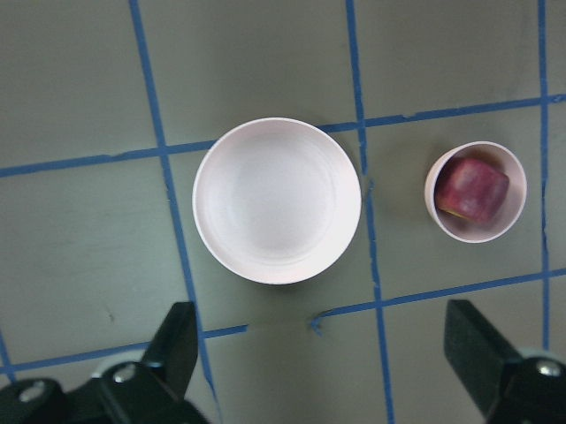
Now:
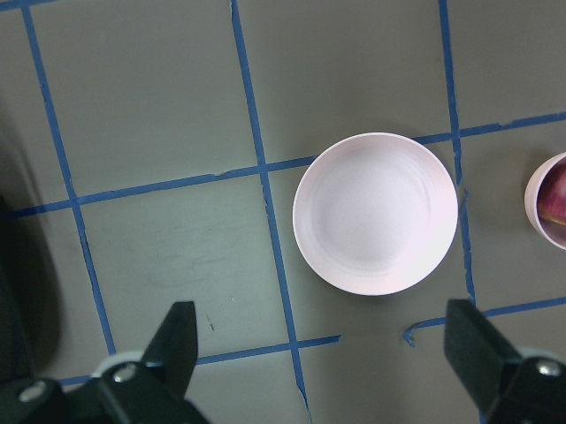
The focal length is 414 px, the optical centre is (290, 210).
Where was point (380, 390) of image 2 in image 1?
[287, 379]
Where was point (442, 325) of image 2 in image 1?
[351, 314]
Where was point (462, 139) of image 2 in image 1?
[367, 128]
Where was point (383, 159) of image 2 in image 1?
[288, 146]
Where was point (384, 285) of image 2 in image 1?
[290, 274]
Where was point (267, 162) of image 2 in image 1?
[168, 144]
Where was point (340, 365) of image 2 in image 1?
[245, 354]
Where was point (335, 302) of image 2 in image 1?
[241, 291]
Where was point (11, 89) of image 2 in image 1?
out of view
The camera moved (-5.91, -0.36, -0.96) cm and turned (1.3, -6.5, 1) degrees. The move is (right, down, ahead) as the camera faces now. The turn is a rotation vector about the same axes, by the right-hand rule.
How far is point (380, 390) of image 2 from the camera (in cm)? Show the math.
In image 1: (287, 379)
Lens distortion: small
Corrected for the turn = (287, 379) rotated by (-1.3, 6.5, -1) degrees = (337, 391)
Disparity in x = 337 - 380 = -43 px
Pixels from centre = 337 - 290 = 47 px
Depth = (focal length · move right - pixels from centre · move ahead) / disparity = (414 · (-5.91) - 47 · (-0.96)) / (-43) = (-2446.74 - (-45.12)) / (-43) = -2401.62 / (-43) = 55.9 cm
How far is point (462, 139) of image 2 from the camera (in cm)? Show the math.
In image 1: (367, 128)
Lens distortion: small
Corrected for the turn = (367, 128) rotated by (-1.3, 6.5, -1) degrees = (415, 134)
Disparity in x = 415 - 462 = -47 px
Pixels from centre = 415 - 290 = 125 px
Depth = (focal length · move right - pixels from centre · move ahead) / disparity = (414 · (-5.91) - 125 · (-0.96)) / (-47) = (-2446.74 - (-120)) / (-47) = -2326.74 / (-47) = 49.5 cm
